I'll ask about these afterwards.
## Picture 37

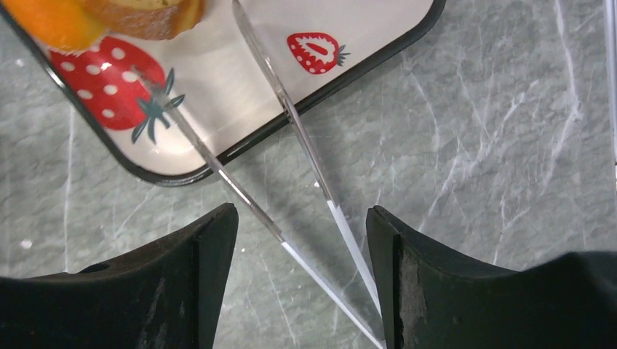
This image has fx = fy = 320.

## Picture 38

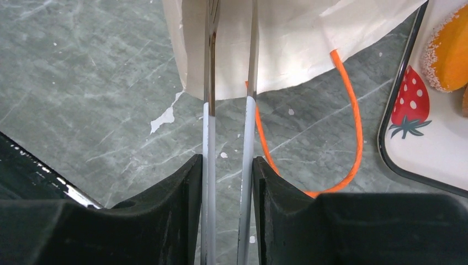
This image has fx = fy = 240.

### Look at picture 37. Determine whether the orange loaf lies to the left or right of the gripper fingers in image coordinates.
left

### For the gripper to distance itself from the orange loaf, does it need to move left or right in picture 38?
left

